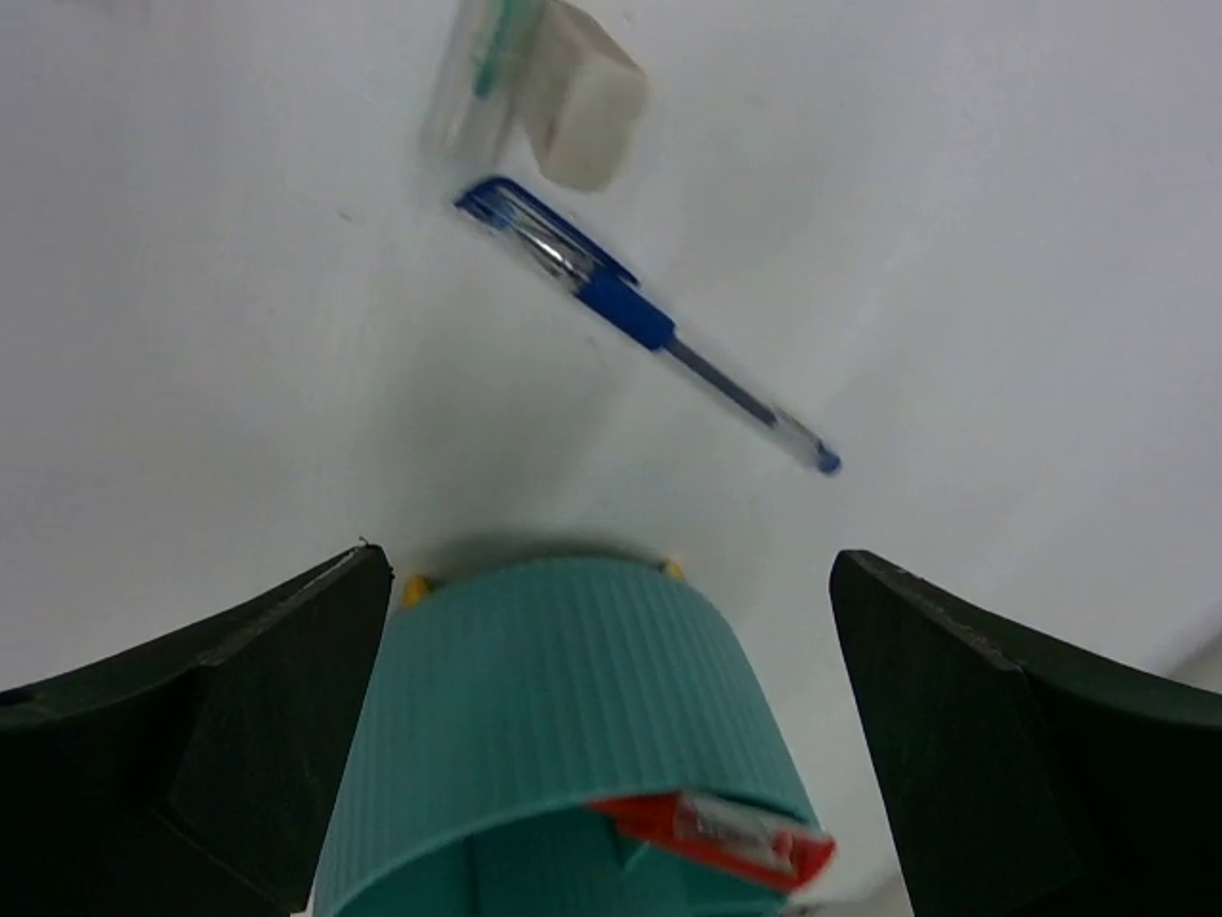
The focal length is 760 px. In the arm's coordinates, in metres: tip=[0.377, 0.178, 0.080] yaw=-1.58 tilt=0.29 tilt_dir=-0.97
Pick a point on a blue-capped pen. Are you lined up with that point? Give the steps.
Blue-capped pen: pixel (499, 201)
Spot straight below the gripper: (543, 361)
Error right in the picture ~ -0.007 m
Error up in the picture ~ 0.046 m
Picture right, in the arm's axes = (cos(yaw), sin(yaw)) = (cos(-1.58), sin(-1.58)) = (-0.009, -1.000)
Picture up, in the arm's axes = (-sin(yaw), cos(yaw)) = (1.000, -0.009)
Move = error right * picture right + error up * picture up = -0.007 * (-0.009, -1.000) + 0.046 * (1.000, -0.009) = (0.046, 0.007) m
Target = tip + move = (0.377, 0.178) + (0.046, 0.007) = (0.423, 0.185) m
Length of the move = sqrt(0.046**2 + 0.007**2) = 0.047 m
Lined up (within 0.02 m)? 0.047 >= 0.02, so no
